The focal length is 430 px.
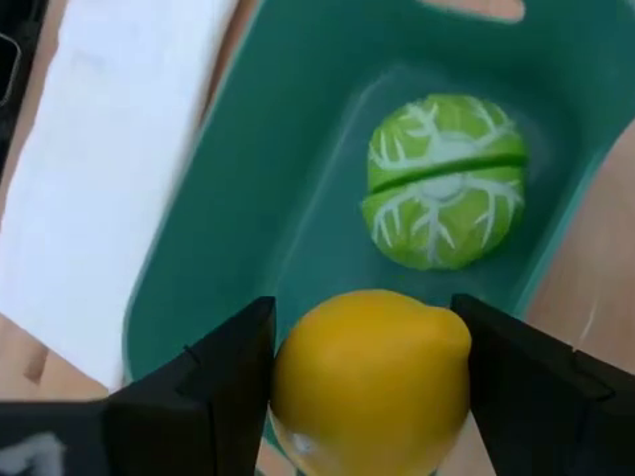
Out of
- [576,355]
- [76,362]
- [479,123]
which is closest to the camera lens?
[576,355]

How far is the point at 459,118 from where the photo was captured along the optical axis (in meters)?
0.117

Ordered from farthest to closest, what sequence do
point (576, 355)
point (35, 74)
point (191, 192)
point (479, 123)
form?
point (35, 74), point (191, 192), point (479, 123), point (576, 355)

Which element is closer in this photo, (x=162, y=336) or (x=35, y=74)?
(x=162, y=336)

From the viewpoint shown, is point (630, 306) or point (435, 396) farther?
point (630, 306)

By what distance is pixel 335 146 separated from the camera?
17.2 centimetres

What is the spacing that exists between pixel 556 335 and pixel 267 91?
123 millimetres

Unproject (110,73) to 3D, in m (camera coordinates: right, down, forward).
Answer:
(-0.110, -0.088, 0.227)

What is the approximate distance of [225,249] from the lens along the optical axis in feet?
0.518

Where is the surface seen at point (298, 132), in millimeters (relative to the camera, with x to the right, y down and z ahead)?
(-7, -40, 161)

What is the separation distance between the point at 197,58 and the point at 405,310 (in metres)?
0.172

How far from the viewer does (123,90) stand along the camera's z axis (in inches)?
8.74

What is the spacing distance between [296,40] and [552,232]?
0.320ft

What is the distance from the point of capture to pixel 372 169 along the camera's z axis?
0.422 feet

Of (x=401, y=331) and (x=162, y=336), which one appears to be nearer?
(x=401, y=331)

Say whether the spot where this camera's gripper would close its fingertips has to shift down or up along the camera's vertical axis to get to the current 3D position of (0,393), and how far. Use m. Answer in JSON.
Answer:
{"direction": "down", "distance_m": 0.075}

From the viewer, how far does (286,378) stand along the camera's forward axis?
0.277 ft

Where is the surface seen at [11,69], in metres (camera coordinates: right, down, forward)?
(-0.193, -0.106, 0.268)

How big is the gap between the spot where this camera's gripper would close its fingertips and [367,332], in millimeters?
28

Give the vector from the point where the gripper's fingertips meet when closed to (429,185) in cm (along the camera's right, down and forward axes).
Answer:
(1.9, -3.3, 0.8)

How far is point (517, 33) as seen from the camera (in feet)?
0.384

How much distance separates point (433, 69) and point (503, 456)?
0.416 feet

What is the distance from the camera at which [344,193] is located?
17.1cm

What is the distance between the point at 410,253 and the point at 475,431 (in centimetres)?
6.9

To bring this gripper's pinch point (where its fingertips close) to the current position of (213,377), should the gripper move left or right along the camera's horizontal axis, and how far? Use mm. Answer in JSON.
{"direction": "left", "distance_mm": 27}

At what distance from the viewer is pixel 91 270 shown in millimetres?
220

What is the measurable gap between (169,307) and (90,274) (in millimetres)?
101
